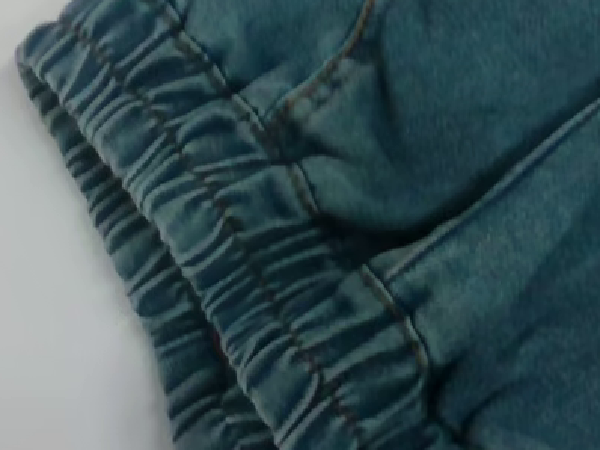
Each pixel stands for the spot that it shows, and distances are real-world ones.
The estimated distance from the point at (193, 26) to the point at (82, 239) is 7.0 cm.
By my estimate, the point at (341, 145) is 26.0 cm from the camera.
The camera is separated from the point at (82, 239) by 26.7 cm.
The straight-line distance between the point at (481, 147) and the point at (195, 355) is 9.9 cm.
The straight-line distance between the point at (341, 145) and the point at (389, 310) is 4.9 cm.
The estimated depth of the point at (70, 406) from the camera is 25.6 cm.
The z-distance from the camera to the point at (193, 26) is 26.5 cm.
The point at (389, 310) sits 24.5 cm from the camera.
